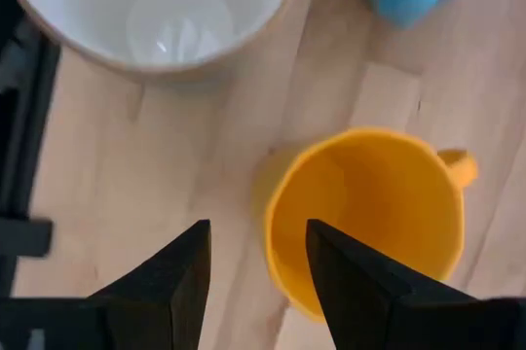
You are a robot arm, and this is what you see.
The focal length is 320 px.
Operator: Relative to the gripper, how far over to the left or right is the handle? In inches, please.
Robot: right 3.9 inches
Operator: How much up or down, in end-effector terms, separates the jaws' aim from the handle? In inches, please.
Robot: up 0.4 inches
Operator: What's the along-axis gap between the gripper tips and the handle? In inches, please.
Robot: 1.8 inches
